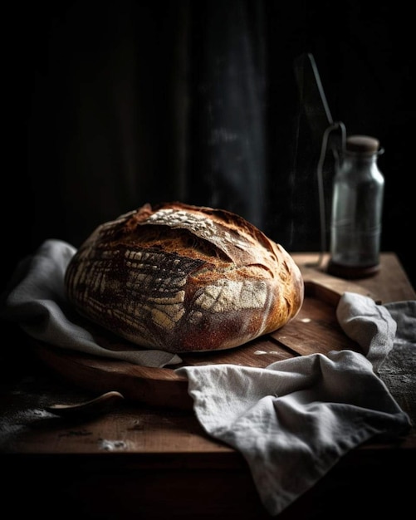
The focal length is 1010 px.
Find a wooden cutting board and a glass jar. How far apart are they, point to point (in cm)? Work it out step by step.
Wooden cutting board: at (173, 385), depth ≈ 105.3 cm
Glass jar: at (357, 210), depth ≈ 139.6 cm
Offset across the image ≈ 31.3 cm
Depth offset = 139.6 - 105.3 = 34.3 cm
Distance = √(offset across the image² + depth offset²) = √(31.3² + 34.3²) = 46.4 cm
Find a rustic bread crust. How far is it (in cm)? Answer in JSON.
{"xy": [184, 278], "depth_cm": 110.7}
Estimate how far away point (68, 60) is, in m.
1.648
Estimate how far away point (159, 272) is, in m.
1.120
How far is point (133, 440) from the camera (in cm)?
101.1
